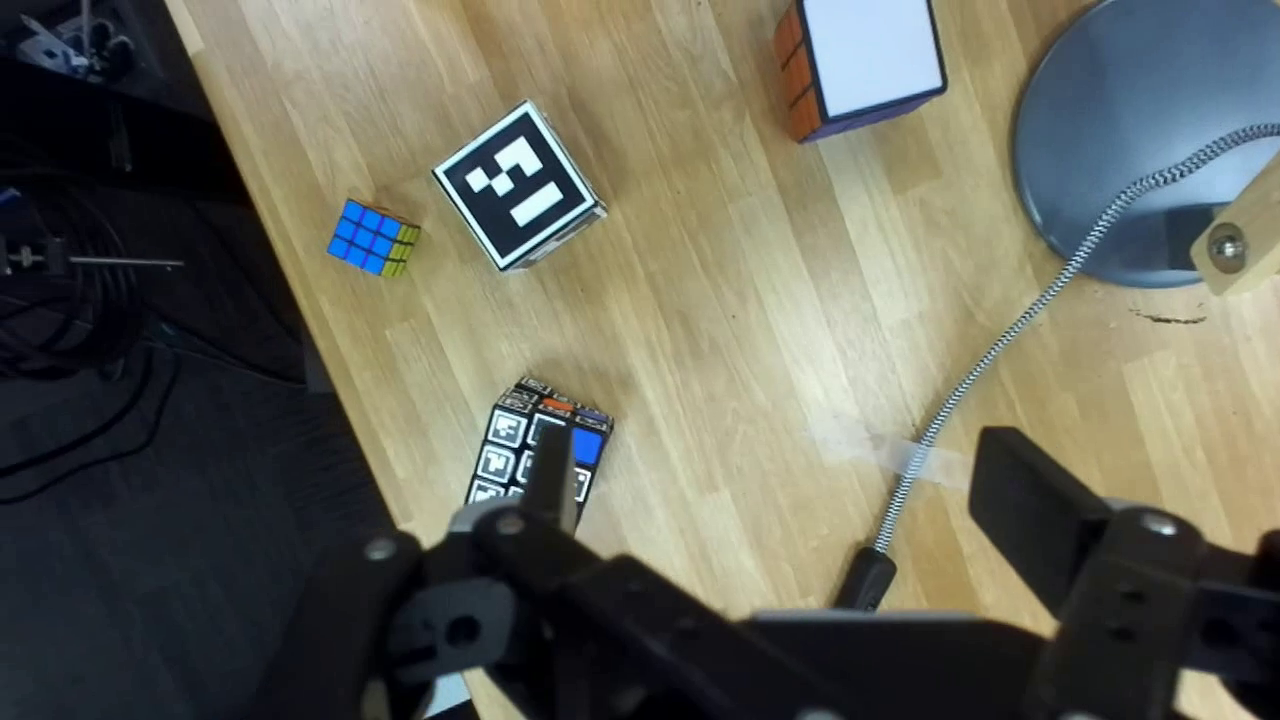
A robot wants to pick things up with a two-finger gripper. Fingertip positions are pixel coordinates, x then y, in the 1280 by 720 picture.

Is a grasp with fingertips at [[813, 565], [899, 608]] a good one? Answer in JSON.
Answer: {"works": true}

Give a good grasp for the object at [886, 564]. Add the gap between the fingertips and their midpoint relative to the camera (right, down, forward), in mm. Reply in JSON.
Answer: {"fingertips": [[826, 535], [920, 570]], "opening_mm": 54, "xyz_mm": [127, 103, 398]}

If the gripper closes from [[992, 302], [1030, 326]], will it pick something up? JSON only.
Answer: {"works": true}

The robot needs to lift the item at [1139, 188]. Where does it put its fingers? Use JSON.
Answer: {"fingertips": [[992, 296], [1035, 324]]}

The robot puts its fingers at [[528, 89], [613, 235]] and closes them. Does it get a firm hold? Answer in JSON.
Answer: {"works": true}

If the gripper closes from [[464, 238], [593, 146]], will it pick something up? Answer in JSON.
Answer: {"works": true}

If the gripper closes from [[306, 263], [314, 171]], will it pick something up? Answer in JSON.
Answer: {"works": false, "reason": "misses"}

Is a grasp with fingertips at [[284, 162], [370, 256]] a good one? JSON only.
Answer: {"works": false, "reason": "finger_hits_object"}

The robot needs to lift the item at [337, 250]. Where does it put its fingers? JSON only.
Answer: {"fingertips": [[364, 285], [401, 193]]}

